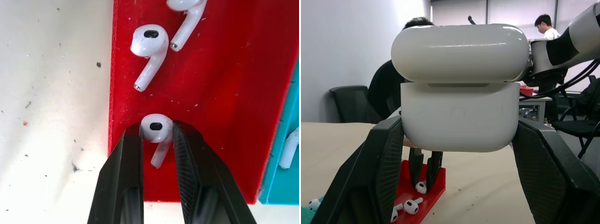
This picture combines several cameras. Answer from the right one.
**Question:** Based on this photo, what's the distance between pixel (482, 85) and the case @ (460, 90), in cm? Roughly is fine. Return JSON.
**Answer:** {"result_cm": 1}

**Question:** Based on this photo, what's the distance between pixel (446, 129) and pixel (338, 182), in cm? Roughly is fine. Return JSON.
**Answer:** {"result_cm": 4}

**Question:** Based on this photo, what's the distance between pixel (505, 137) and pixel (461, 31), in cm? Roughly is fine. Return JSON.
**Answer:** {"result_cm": 4}

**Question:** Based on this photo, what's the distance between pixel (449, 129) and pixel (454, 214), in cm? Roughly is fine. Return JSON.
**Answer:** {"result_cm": 22}

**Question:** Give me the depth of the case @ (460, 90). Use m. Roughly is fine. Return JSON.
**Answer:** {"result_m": 0.09}

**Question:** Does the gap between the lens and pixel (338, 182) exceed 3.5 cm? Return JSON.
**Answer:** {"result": true}

